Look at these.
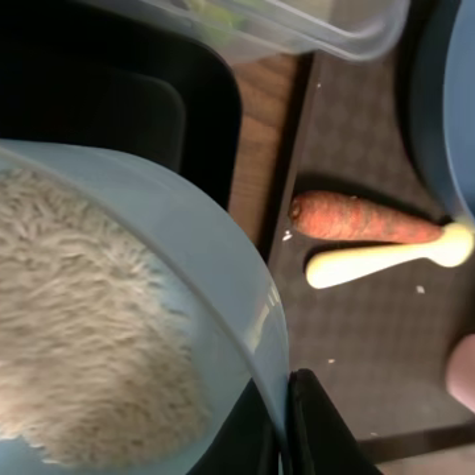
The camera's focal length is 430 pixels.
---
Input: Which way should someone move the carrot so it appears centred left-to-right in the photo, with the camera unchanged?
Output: Left.
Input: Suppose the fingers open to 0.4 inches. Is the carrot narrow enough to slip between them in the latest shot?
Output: Nope.
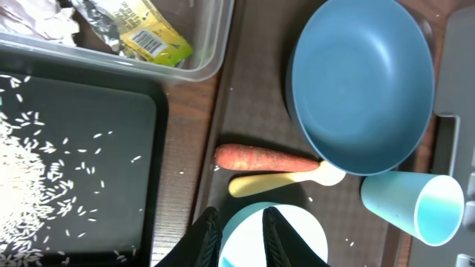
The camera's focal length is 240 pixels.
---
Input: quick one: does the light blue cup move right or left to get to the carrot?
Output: Left.
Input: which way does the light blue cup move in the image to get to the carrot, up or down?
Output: Up.
